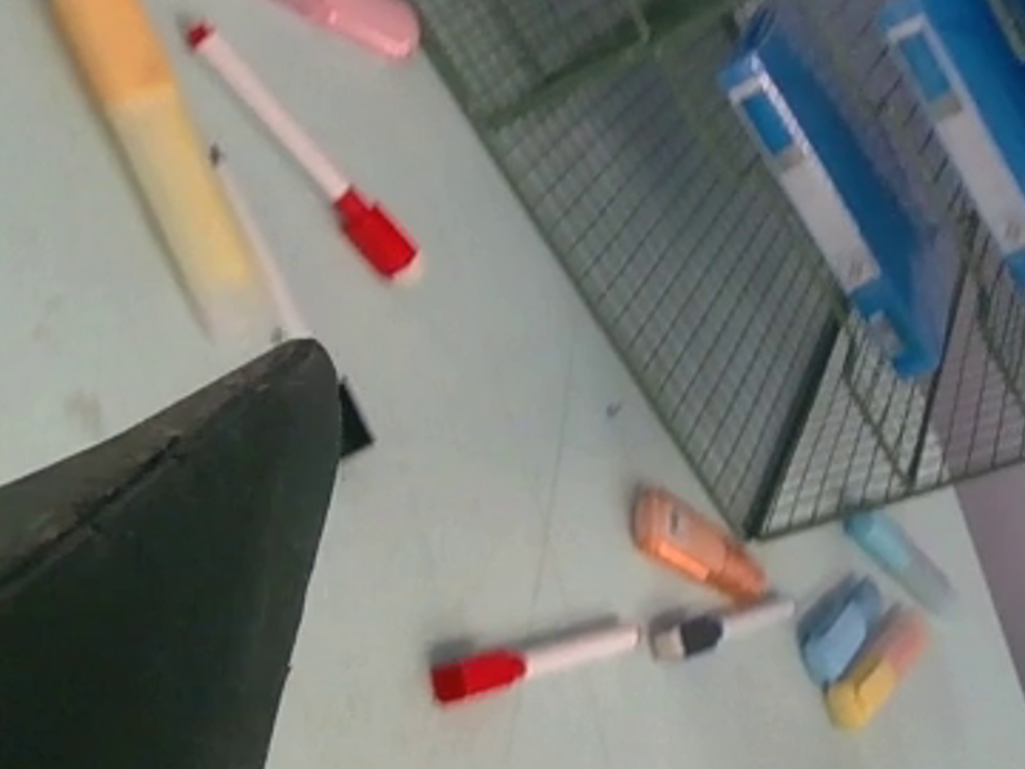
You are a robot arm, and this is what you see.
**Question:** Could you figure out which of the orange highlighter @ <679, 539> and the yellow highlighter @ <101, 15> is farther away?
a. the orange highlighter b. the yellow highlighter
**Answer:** a

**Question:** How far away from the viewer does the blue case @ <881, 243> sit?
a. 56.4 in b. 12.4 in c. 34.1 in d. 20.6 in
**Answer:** d

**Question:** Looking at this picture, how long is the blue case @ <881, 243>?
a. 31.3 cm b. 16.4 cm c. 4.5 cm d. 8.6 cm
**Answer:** b

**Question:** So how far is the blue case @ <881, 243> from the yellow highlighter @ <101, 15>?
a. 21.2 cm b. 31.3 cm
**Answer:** b

